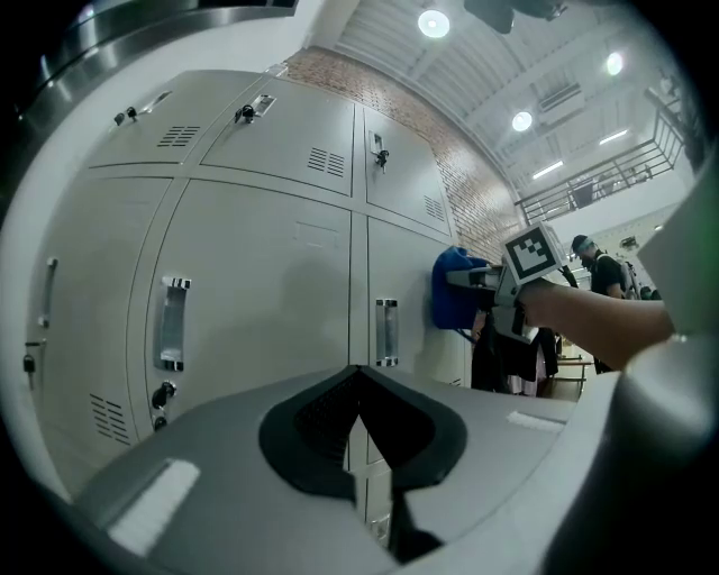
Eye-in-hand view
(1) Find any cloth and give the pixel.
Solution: 455,291
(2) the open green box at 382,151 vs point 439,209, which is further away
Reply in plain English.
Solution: I can't find the open green box in this picture.
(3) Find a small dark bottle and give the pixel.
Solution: There isn't a small dark bottle in this view.
